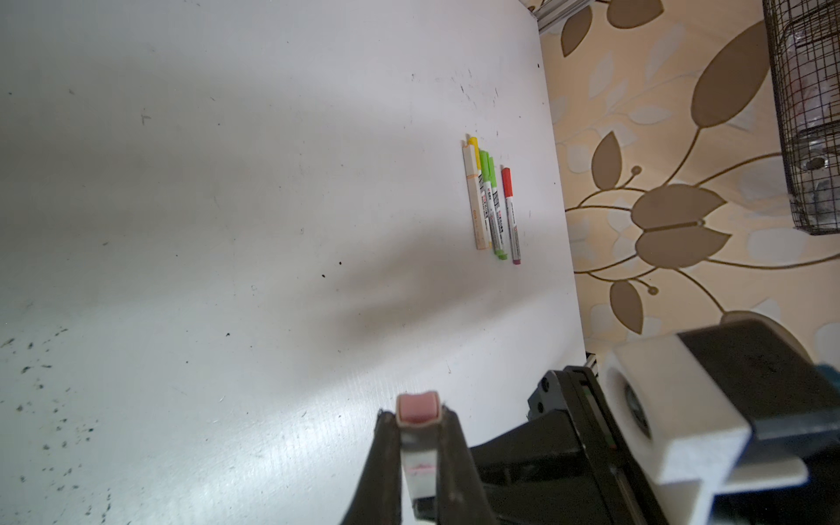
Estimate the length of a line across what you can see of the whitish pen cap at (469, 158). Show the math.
Physical span ≈ 4.0 cm
Opposite edges: (466, 145), (474, 176)
Span in pixels = √((474 - 466)² + (176 - 145)²) = 32 px
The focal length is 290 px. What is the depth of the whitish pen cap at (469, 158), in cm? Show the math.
Depth = focal length × physical span / span in pixels = 290 × 4.0 / 32 = 36.2 cm
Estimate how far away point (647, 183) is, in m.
0.58
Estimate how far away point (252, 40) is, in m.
0.22
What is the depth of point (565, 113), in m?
0.67
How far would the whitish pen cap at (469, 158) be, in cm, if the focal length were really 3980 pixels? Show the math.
Depth = focal length × physical span / span in pixels = 3980 × 4.0 / 32 = 497.5 cm
